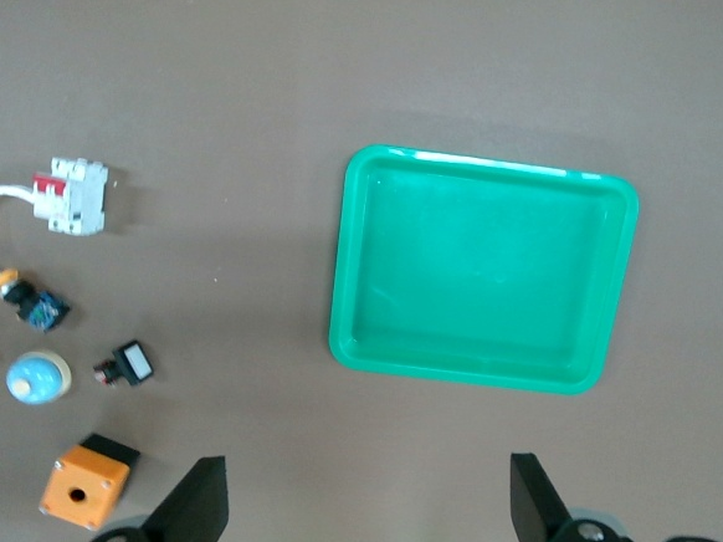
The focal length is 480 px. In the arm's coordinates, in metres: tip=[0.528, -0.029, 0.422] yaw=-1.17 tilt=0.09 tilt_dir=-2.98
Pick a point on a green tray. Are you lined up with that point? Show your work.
Green tray: pixel (481, 267)
Going straight down, the gripper lands at: (395, 266)
Offset right in the image ≈ 0.103 m
Offset up in the image ≈ -0.002 m
Image right, in the arm's axes = (cos(yaw), sin(yaw)) = (cos(-1.17), sin(-1.17)) = (0.390, -0.921)
Image up, in the arm's axes = (-sin(yaw), cos(yaw)) = (0.921, 0.390)
Move = offset right * image right + offset up * image up = 0.103 * (0.390, -0.921) + (-0.002) * (0.921, 0.390) = (0.038, -0.096) m
New position = tip + move = (0.528, -0.029) + (0.038, -0.096) = (0.566, -0.125) m
Distance to move = sqrt(0.038^2 + (-0.096)^2) = 0.103 m
Lined up (within 0.02 m)? 0.103 >= 0.02, so no
